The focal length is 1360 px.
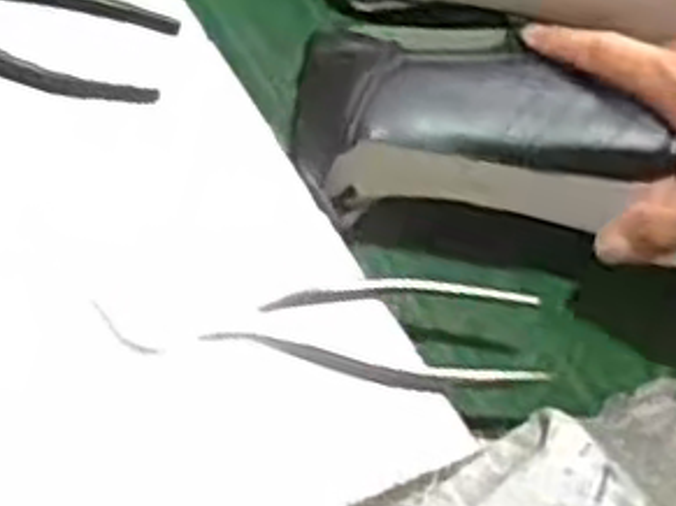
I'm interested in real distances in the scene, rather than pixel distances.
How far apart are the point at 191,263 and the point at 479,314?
146mm

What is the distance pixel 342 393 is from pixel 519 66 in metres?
0.18

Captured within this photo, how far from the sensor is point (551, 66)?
653mm

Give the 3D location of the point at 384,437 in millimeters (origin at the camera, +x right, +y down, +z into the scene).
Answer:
(19, 79, 604)

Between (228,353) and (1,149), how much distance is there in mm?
139

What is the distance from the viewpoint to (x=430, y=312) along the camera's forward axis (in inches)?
25.91

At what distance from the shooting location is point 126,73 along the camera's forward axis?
629 millimetres

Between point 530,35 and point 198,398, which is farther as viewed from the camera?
point 530,35

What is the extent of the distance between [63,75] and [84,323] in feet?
0.41

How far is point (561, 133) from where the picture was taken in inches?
24.63

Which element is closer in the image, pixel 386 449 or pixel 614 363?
pixel 386 449

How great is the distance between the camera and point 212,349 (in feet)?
1.94

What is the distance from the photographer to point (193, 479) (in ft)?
1.92

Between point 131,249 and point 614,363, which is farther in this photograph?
point 614,363

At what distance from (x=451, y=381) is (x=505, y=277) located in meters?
0.08

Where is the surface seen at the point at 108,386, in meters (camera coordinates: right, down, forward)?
(-0.097, 0.057, 0.578)

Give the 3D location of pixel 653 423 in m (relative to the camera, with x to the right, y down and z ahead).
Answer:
(0.135, 0.073, 0.631)

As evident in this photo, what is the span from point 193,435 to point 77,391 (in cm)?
5.3

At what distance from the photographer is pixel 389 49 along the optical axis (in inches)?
25.72

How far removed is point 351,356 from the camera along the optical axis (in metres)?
0.60

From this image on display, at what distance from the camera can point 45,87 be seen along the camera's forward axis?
24.45 inches
